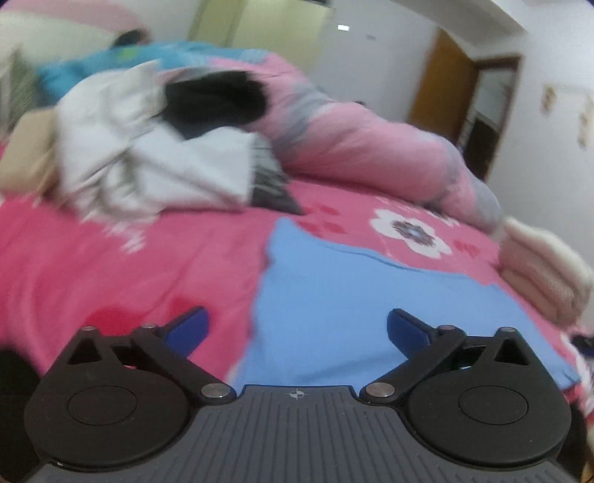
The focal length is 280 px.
How much extra depth does the rolled pink quilt at x=371, y=148 have over the light blue garment at x=371, y=297? In millimeters, please. Format: JSON
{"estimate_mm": 425}
What's the distance from my viewpoint to the wooden door at x=446, y=81? In millimeters, please. Format: JSON
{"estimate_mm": 2030}
quick q: the pink flowered bedspread at x=111, y=259 under 500 mm from the cam? Format: JSON
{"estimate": true}
I want to know how far the spot at pixel x=480, y=270 is from the camera. In millimeters, please. Format: JSON
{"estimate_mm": 594}
Does the spot at pixel x=415, y=294 or the spot at pixel x=509, y=345 sit farther from the camera? Format: JSON
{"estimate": "spot at pixel x=415, y=294"}
Find the distance between the spot at pixel x=427, y=240 and the camera. In millimeters, please. Format: JSON
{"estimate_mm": 650}
